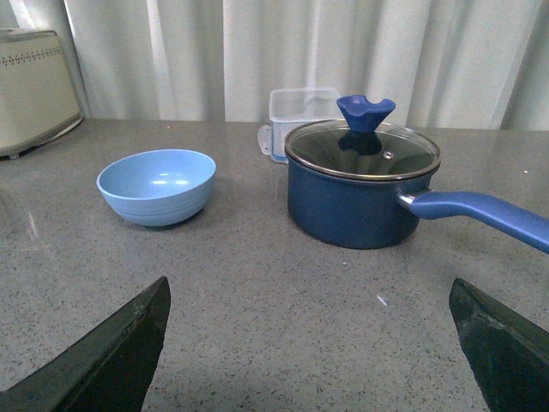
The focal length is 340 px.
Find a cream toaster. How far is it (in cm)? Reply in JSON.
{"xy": [39, 103], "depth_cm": 60.8}
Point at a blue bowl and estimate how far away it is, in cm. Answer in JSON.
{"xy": [157, 188], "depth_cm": 45.3}
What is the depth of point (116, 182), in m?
0.41
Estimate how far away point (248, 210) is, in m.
0.43
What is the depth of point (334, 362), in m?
0.25
